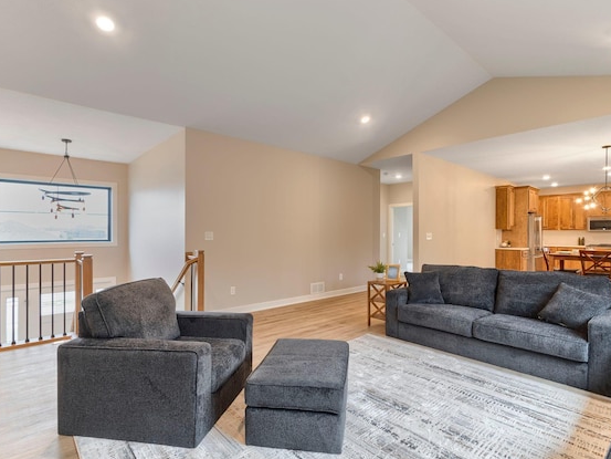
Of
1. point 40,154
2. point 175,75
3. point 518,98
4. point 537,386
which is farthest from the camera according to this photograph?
point 40,154

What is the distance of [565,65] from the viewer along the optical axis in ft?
12.0

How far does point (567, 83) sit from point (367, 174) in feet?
11.8

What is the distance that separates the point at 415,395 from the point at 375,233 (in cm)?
488

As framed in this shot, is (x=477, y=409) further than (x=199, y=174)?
No

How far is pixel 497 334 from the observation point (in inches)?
111

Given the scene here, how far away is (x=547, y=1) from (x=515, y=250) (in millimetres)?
5924

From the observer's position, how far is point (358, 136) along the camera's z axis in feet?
18.0

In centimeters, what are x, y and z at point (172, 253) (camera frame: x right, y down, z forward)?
(-193, 35, 485)

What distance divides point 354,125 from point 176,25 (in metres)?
2.89

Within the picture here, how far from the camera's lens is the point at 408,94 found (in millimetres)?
4619

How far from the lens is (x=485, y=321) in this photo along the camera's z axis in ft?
9.65

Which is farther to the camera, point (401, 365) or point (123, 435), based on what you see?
point (401, 365)

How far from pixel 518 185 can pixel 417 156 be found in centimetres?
496

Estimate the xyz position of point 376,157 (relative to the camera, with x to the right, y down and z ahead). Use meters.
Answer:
(1.39, -1.40, 6.28)

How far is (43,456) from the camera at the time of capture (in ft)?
6.01

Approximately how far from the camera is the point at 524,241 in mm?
7339

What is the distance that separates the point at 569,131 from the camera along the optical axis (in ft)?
14.0

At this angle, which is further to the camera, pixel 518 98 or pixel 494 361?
pixel 518 98

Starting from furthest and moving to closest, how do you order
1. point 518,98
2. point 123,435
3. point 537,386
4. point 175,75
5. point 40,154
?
point 40,154 → point 518,98 → point 175,75 → point 537,386 → point 123,435

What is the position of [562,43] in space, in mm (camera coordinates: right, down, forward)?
(2584, -1862, 3148)

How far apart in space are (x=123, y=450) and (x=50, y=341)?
252 cm

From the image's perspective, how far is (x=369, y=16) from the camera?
3.23 metres
